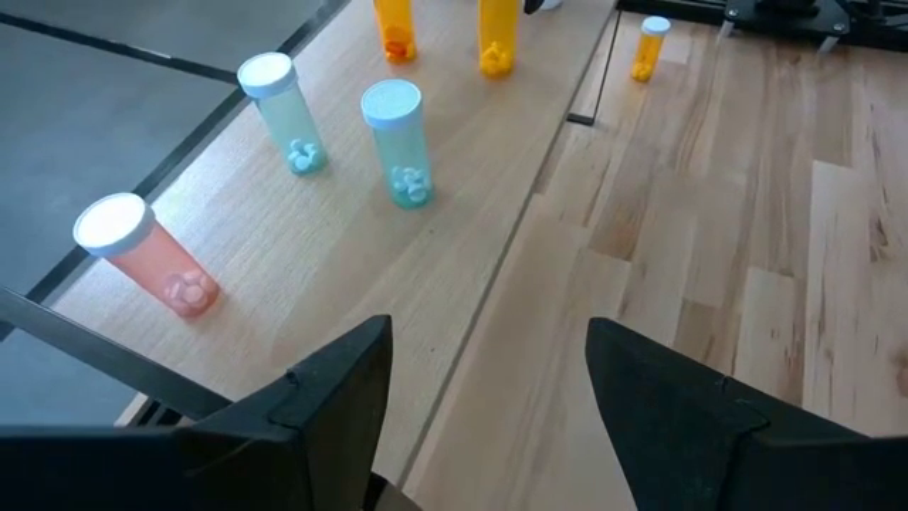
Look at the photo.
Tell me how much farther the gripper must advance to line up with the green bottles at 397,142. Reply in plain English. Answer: The forward offset of the green bottles at 397,142 from the gripper's fingertips along the tool axis is 11.4 cm.
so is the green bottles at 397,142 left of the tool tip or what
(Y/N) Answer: Y
